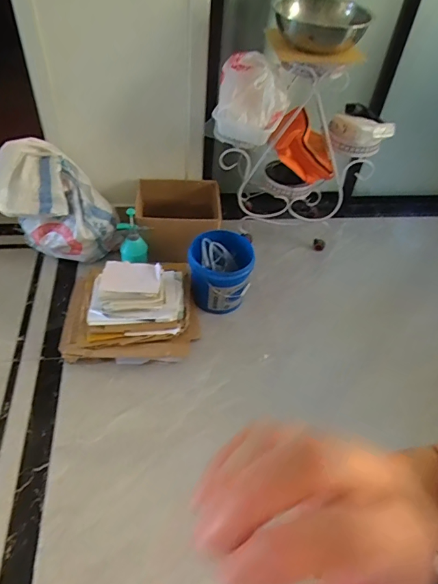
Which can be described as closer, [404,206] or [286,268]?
[286,268]

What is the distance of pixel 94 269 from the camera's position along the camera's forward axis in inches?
71.53

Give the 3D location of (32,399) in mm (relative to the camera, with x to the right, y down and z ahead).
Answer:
(-644, 370, 1456)

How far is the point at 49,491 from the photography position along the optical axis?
123.5 cm

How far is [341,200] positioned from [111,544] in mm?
1613

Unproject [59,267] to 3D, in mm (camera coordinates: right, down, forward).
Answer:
(-725, -112, 1911)

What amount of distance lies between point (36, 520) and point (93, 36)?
182.0 cm

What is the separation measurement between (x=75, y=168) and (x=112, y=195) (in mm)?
408

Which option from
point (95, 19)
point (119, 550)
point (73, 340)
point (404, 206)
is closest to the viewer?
point (119, 550)

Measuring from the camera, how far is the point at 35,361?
1.548 metres

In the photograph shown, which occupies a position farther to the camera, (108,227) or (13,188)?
(108,227)

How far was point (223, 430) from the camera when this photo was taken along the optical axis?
148.5 centimetres

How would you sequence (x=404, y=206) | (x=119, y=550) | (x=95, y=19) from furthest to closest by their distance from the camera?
(x=404, y=206)
(x=95, y=19)
(x=119, y=550)

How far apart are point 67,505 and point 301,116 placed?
1.654 meters

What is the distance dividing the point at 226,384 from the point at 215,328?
230mm

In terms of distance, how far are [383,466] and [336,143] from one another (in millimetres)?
1788

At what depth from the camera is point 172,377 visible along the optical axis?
151.4cm

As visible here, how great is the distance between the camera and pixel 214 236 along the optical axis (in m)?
1.723

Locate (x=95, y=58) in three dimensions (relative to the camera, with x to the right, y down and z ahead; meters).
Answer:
(-0.539, -1.020, 1.821)

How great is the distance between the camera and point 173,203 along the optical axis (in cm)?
196.1

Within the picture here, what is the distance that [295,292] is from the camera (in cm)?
204.4

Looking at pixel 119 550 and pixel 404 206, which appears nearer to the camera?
pixel 119 550

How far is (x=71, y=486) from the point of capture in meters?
1.216
